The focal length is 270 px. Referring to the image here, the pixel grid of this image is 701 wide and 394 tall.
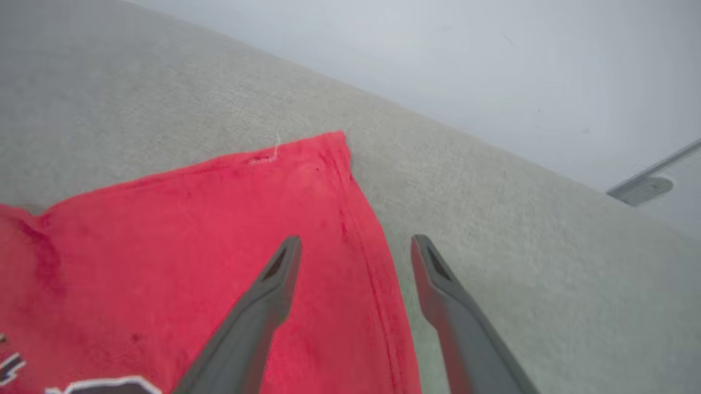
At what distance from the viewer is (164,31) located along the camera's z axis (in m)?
0.292

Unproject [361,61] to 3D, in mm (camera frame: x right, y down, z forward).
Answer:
(18, -212, 423)

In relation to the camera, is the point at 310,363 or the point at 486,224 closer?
the point at 310,363

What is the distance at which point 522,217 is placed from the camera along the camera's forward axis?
0.227 m

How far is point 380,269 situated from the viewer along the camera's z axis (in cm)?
18.5

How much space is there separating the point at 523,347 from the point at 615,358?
0.249 feet

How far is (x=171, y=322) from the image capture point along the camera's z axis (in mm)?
149

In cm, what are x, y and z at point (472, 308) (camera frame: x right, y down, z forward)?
(3.3, 3.0, 7.1)

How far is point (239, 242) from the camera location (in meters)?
0.180

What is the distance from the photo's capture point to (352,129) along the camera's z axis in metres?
0.249

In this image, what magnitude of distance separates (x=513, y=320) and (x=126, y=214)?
0.278 meters

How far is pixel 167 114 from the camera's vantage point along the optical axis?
234 mm

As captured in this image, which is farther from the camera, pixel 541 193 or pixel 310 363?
pixel 541 193

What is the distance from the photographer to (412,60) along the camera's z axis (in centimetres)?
38.9

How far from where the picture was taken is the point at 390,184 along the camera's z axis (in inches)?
8.80

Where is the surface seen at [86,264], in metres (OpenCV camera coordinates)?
(-0.161, 0.042, 0.158)

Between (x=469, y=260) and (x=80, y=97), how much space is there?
367 millimetres

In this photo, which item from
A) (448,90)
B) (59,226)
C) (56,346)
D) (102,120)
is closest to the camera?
(56,346)

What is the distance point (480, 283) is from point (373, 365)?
0.316 feet

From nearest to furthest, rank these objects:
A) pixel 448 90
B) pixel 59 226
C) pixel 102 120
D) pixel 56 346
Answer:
pixel 56 346
pixel 59 226
pixel 102 120
pixel 448 90

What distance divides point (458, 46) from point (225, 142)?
313 mm

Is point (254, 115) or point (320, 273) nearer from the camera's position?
point (320, 273)

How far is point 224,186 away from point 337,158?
0.297 ft
